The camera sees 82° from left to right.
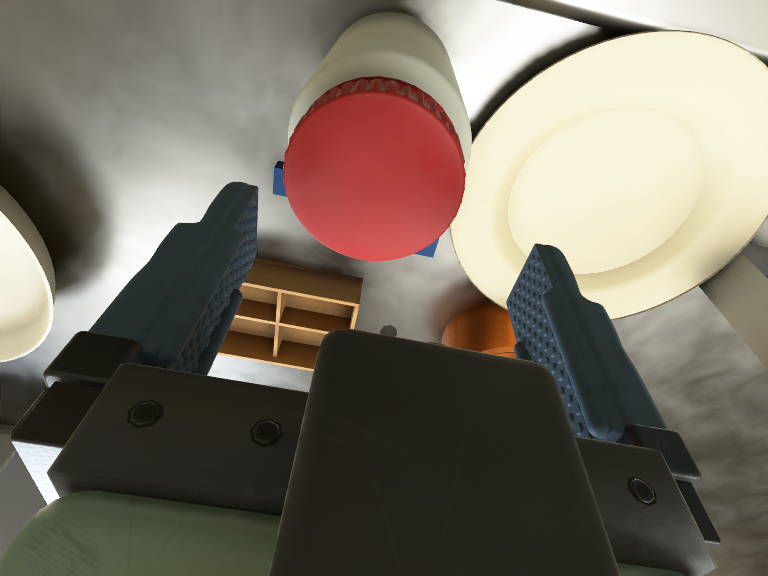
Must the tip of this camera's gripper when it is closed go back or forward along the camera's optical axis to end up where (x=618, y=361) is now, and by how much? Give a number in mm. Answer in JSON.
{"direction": "back", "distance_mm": 46}

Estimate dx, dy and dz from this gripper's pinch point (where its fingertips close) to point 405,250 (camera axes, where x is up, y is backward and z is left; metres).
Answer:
(0.001, -0.024, -0.006)

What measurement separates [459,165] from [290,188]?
63 millimetres

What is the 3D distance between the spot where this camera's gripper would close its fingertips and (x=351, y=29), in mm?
147

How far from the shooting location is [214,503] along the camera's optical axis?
59 mm

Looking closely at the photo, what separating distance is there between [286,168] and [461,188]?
0.212 ft

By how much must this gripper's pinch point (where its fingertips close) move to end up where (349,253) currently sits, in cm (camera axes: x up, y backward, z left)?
(0.0, -2.6, 1.7)

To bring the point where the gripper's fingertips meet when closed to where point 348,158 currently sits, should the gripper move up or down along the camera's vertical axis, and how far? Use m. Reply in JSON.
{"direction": "up", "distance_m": 0.032}

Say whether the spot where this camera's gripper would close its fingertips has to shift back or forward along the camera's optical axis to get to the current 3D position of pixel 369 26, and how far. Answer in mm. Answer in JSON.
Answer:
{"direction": "forward", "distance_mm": 59}

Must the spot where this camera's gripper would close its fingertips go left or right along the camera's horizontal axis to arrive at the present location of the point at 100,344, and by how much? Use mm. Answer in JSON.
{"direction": "left", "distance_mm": 56}

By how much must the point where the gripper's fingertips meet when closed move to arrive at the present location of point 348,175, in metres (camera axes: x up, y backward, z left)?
(0.027, -0.005, 0.016)

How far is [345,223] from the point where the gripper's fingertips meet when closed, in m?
0.028

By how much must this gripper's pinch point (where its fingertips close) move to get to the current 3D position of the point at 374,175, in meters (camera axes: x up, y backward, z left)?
(0.027, -0.005, 0.006)

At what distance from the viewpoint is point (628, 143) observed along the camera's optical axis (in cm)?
29.4

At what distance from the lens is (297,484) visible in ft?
0.133

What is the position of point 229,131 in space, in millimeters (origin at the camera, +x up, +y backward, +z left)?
(109, -308, 108)

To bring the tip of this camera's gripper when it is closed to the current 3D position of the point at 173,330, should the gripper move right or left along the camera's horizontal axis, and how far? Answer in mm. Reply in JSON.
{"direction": "left", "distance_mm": 46}

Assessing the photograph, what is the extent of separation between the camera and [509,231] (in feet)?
1.112

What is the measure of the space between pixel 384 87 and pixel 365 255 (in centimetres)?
6.5

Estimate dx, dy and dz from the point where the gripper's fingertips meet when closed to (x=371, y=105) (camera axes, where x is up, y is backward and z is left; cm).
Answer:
(4.6, 1.1, 0.7)
